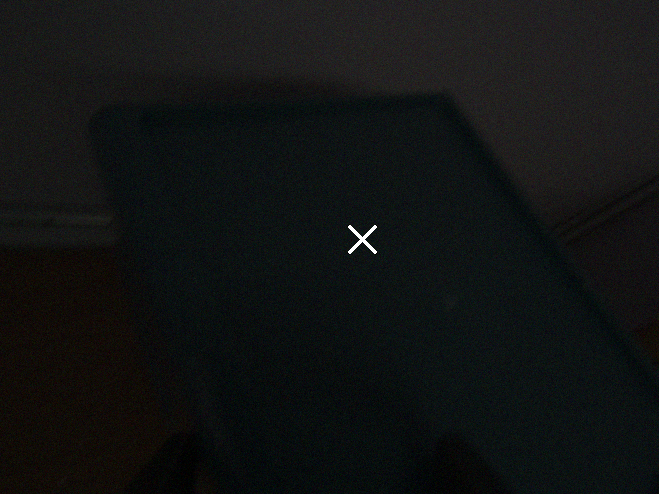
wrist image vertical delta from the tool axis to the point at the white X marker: Up: 0.030m.
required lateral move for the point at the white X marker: Right.
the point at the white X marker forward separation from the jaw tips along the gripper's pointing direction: 0.054m.
